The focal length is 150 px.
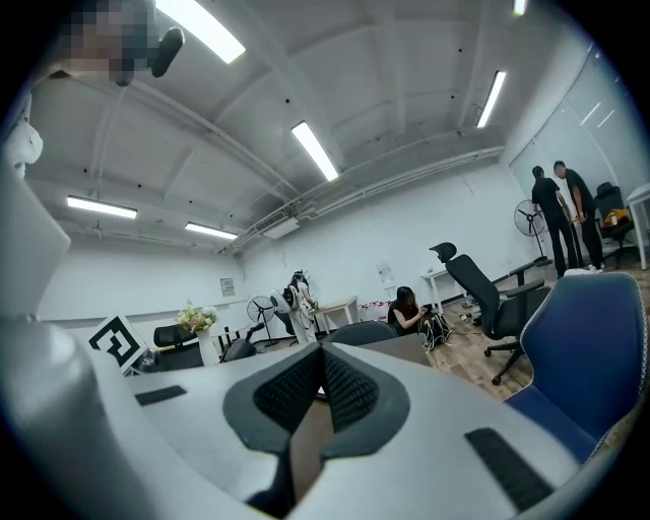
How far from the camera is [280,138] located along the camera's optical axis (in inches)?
80.20

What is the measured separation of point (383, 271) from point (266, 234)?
281.9cm

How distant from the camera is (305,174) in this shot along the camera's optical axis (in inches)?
116.25

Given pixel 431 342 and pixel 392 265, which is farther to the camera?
pixel 392 265

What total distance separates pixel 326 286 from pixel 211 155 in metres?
3.31

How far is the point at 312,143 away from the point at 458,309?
10.747 feet

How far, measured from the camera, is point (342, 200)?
9.680ft

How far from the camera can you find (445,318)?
1.95 metres

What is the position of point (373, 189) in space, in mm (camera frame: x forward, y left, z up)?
(2822, -967, 1506)

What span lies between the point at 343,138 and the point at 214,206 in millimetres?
2930

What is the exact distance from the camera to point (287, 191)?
3212 mm

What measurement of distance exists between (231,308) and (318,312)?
284.8 cm

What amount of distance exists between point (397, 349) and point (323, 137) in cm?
310.8

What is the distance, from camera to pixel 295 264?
3.90 m

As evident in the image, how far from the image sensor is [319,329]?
351.3 cm

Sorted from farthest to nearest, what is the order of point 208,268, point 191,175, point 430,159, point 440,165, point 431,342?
point 208,268
point 430,159
point 440,165
point 191,175
point 431,342

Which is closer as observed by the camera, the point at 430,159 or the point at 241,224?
the point at 430,159

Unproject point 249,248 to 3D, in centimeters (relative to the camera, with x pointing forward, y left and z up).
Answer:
(461.5, 241.1, 52.2)

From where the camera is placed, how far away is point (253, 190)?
279.7 centimetres

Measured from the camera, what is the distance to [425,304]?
2.62m

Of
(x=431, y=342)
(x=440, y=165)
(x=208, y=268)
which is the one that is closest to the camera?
(x=431, y=342)

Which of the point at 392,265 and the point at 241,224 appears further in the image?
the point at 241,224

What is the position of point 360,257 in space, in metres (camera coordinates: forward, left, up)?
(3.231, -0.751, 0.153)
